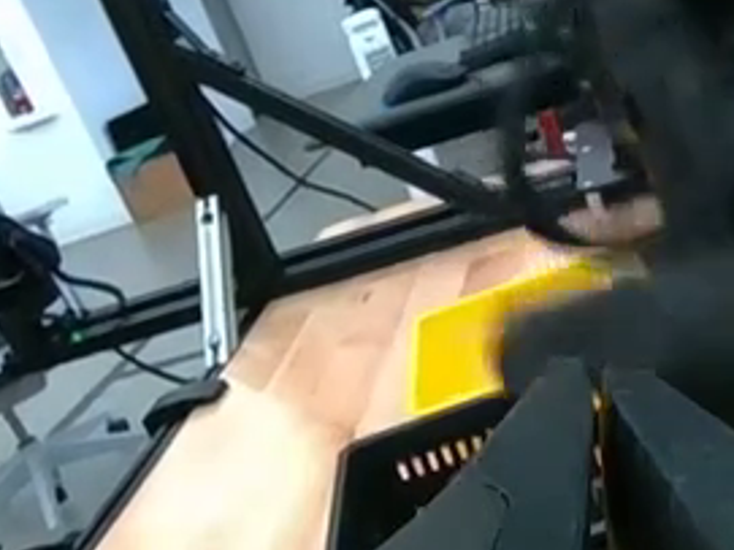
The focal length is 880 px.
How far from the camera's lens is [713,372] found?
0.516ft

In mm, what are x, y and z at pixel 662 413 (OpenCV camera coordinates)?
(29, 14, 84)

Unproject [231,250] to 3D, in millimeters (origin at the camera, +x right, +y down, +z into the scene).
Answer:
(-115, -22, 809)

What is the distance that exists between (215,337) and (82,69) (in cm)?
445.6

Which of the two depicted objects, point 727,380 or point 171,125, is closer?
point 727,380

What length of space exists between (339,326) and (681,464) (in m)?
0.655

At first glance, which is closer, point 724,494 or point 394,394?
point 724,494

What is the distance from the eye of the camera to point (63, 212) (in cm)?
490.6

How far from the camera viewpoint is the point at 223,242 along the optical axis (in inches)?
30.40

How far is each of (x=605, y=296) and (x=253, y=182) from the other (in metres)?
0.693

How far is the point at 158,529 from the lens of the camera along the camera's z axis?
1.815 ft

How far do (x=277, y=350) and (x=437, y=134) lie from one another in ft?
1.408

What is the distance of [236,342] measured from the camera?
76.4 centimetres

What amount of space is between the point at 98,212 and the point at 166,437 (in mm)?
4430

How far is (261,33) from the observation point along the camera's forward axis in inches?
179.66

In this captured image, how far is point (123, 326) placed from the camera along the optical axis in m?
0.861

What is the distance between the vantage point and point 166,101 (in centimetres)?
76.7

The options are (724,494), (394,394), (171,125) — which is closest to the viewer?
(724,494)

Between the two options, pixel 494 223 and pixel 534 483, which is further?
pixel 494 223

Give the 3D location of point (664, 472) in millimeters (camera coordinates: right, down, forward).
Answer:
(26, 17, 73)

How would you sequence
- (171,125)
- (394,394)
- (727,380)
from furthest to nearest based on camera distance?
1. (171,125)
2. (394,394)
3. (727,380)

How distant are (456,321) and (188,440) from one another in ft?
0.767

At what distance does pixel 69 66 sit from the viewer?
15.718ft
